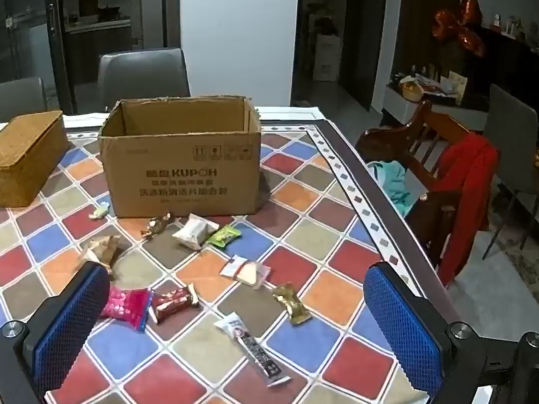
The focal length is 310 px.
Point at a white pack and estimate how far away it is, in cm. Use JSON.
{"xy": [195, 232], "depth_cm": 43.1}
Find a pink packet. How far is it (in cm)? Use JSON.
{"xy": [125, 304], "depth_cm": 32.5}
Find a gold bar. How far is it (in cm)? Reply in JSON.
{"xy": [294, 301], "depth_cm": 35.0}
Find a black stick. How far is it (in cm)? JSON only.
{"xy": [259, 353], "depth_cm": 28.8}
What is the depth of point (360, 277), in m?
0.390
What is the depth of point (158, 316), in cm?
32.9
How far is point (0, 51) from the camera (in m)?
1.442
